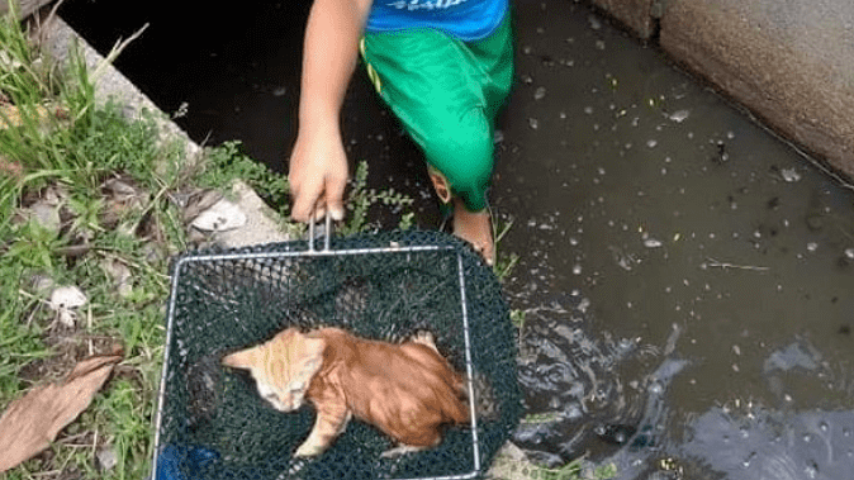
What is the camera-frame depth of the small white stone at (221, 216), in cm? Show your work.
Edges: (196, 229), (238, 203)
True size parallel to the image plane ~ 10.9 cm
Apparent size = sqrt((238 - 196)**2 + (229 - 203)**2) = 49 px
Focal length ~ 1090 px
Distance = focal length * true size / apparent size = 1090 * 10.9 / 49 = 242.5 cm
